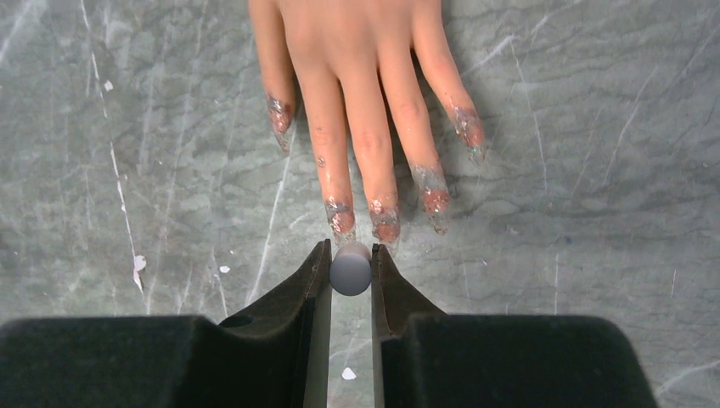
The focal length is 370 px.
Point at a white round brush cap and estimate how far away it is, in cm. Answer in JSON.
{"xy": [351, 269], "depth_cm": 12.6}
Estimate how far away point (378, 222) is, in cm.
17.8
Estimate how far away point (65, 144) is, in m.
0.27
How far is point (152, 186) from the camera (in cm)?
25.1
